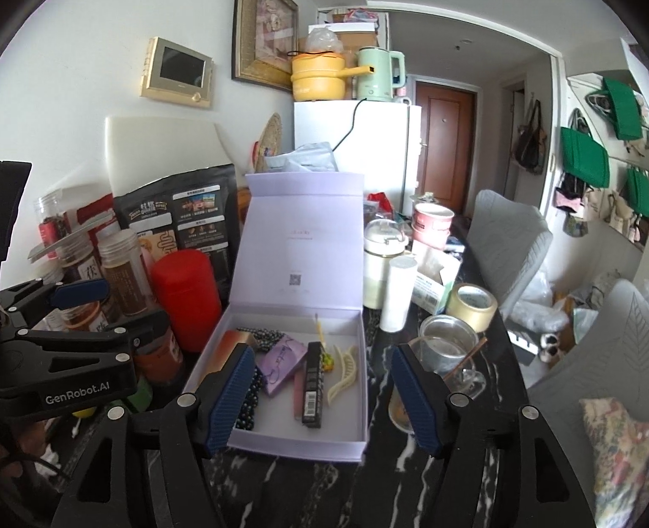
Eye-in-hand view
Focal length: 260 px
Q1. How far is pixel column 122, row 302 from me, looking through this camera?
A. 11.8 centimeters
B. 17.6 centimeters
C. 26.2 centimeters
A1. C. 26.2 centimeters

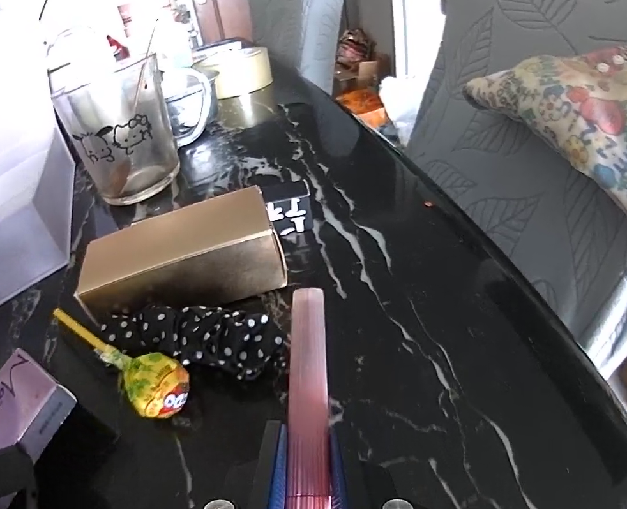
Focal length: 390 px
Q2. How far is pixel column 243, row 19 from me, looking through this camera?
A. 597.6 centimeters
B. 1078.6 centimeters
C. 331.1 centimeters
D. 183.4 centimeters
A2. C. 331.1 centimeters

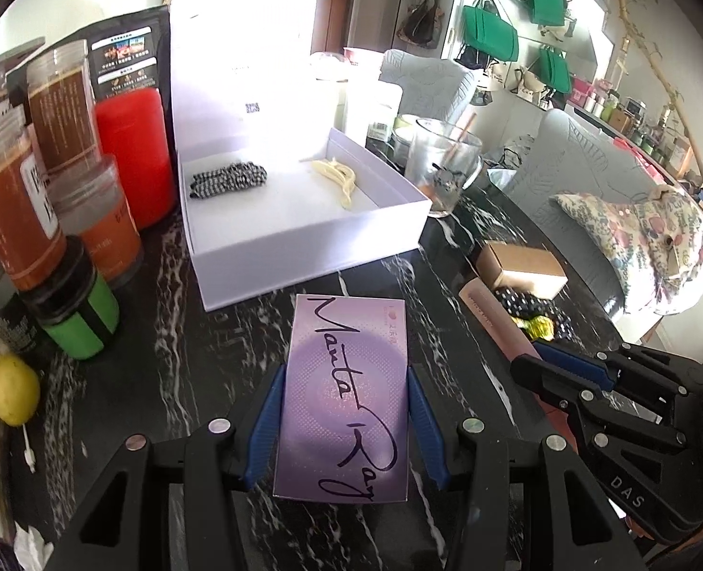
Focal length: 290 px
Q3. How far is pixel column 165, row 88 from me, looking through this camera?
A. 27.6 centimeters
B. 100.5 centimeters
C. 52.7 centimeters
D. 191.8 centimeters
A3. A. 27.6 centimeters

